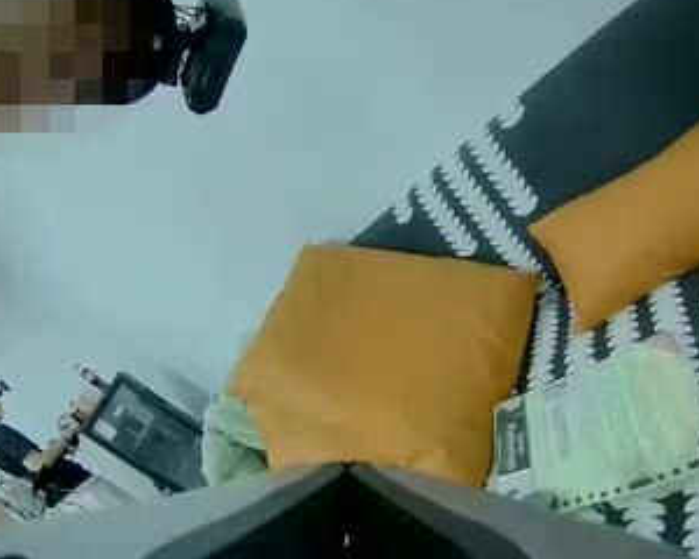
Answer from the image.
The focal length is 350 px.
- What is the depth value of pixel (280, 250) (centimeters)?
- 93.1cm
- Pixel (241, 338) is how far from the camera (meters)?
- 1.280m
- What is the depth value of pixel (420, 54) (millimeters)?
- 525mm
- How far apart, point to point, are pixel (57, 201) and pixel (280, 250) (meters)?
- 1.050m
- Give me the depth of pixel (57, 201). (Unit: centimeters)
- 117.6cm
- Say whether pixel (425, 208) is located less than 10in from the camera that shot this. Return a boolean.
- false
